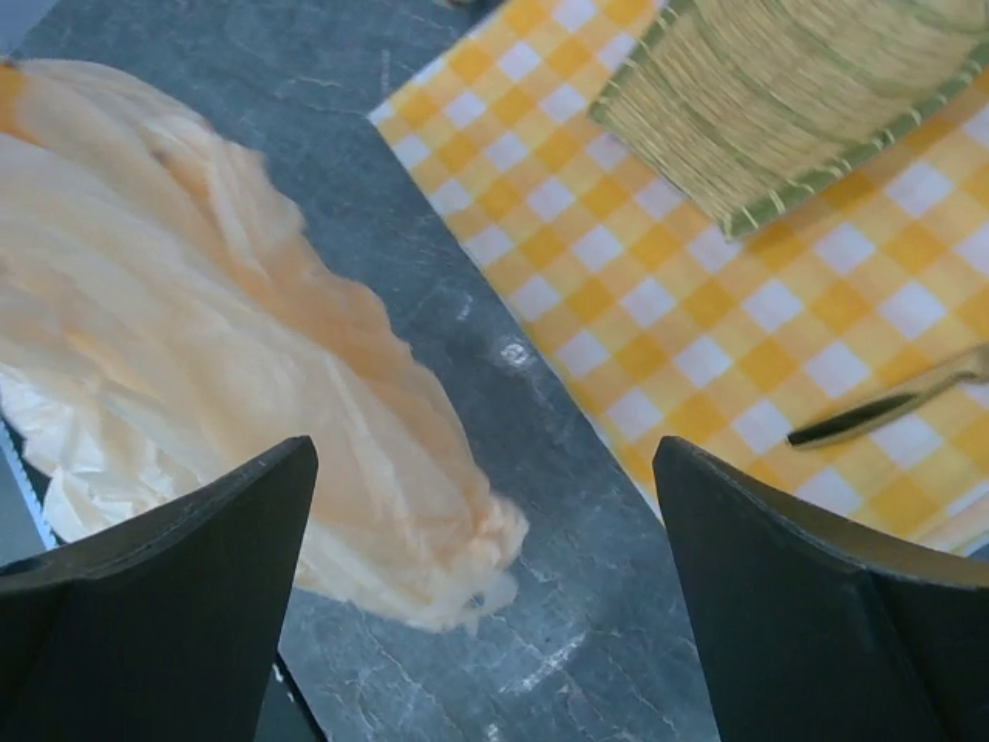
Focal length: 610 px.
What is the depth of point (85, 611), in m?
0.067
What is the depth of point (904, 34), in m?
0.355
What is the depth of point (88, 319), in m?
0.200
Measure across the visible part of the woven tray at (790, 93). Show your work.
True size ≈ 18.0 cm
Edge pixels: (594, 119), (923, 119)
Size in pixels = 923 - 594 = 329 px
